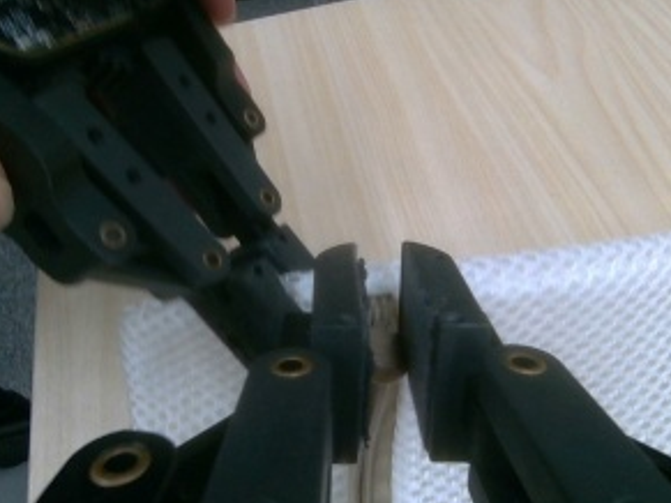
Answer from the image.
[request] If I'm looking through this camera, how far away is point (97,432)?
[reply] 17.4 cm
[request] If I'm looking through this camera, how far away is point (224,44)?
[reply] 13.2 cm
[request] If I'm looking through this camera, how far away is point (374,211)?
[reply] 20.6 cm
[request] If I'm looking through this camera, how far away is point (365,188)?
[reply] 21.1 cm
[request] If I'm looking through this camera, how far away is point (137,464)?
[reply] 5.5 cm
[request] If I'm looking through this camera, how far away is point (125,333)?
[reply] 18.7 cm
